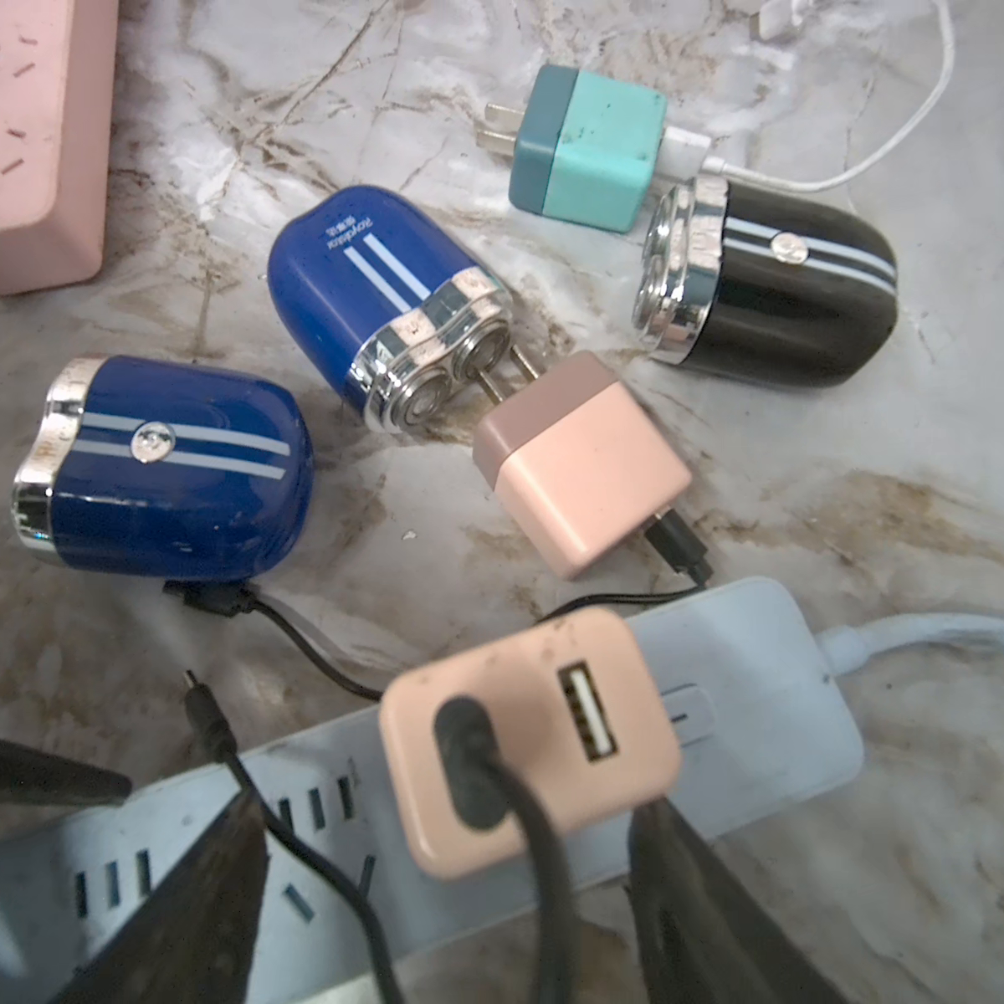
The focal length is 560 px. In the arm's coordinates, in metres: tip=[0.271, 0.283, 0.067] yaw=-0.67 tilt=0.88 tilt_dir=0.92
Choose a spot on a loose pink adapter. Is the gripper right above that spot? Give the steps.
Loose pink adapter: at (586, 461)
Going straight down, the gripper lands at: (450, 818)
Gap right in the image: about 0.034 m
Gap up in the image: about 0.074 m
Image right, in the arm's axes = (cos(yaw), sin(yaw)) = (cos(-0.67), sin(-0.67)) = (0.784, -0.621)
Image up, in the arm's axes = (-sin(yaw), cos(yaw)) = (0.621, 0.784)
Move = gap right * image right + gap up * image up = 0.034 * (0.784, -0.621) + 0.074 * (0.621, 0.784) = (0.073, 0.037) m
Target = tip + move = (0.271, 0.283) + (0.073, 0.037) = (0.344, 0.320) m
Distance to move = sqrt(0.073^2 + 0.037^2) = 0.082 m
Lined up (within 0.02 m)? 0.082 >= 0.02, so no
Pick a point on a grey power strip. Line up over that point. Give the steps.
Grey power strip: at (742, 687)
Going straight down, the gripper lands at: (450, 818)
Gap right in the image: about 0.064 m
Gap up in the image: about 0.022 m
Image right, in the arm's axes = (cos(yaw), sin(yaw)) = (cos(-0.67), sin(-0.67)) = (0.784, -0.621)
Image up, in the arm's axes = (-sin(yaw), cos(yaw)) = (0.621, 0.784)
Move = gap right * image right + gap up * image up = 0.064 * (0.784, -0.621) + 0.022 * (0.621, 0.784) = (0.064, -0.022) m
Target = tip + move = (0.271, 0.283) + (0.064, -0.022) = (0.335, 0.261) m
Distance to move = sqrt(0.064^2 + (-0.022)^2) = 0.068 m
Lined up to begin with (within 0.02 m)? 0.068 >= 0.02, so no
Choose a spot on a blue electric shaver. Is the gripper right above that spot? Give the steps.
Blue electric shaver: at (169, 486)
Going straight down, the gripper lands at: (450, 818)
Gap right in the image: about -0.069 m
Gap up in the image: about 0.065 m
Image right, in the arm's axes = (cos(yaw), sin(yaw)) = (cos(-0.67), sin(-0.67)) = (0.784, -0.621)
Image up, in the arm's axes = (-sin(yaw), cos(yaw)) = (0.621, 0.784)
Move = gap right * image right + gap up * image up = -0.069 * (0.784, -0.621) + 0.065 * (0.621, 0.784) = (-0.014, 0.094) m
Target = tip + move = (0.271, 0.283) + (-0.014, 0.094) = (0.257, 0.377) m
Distance to move = sqrt((-0.014)^2 + 0.094^2) = 0.095 m
Lined up (within 0.02 m)? 0.095 >= 0.02, so no
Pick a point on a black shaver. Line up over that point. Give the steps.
Black shaver: at (778, 287)
Going straight down, the gripper lands at: (450, 818)
Gap right in the image: about 0.091 m
Gap up in the image: about 0.123 m
Image right, in the arm's axes = (cos(yaw), sin(yaw)) = (cos(-0.67), sin(-0.67)) = (0.784, -0.621)
Image up, in the arm's axes = (-sin(yaw), cos(yaw)) = (0.621, 0.784)
Move = gap right * image right + gap up * image up = 0.091 * (0.784, -0.621) + 0.123 * (0.621, 0.784) = (0.148, 0.040) m
Target = tip + move = (0.271, 0.283) + (0.148, 0.040) = (0.419, 0.323) m
Distance to move = sqrt(0.148^2 + 0.040^2) = 0.153 m
Lined up to begin with (within 0.02 m)? 0.153 >= 0.02, so no
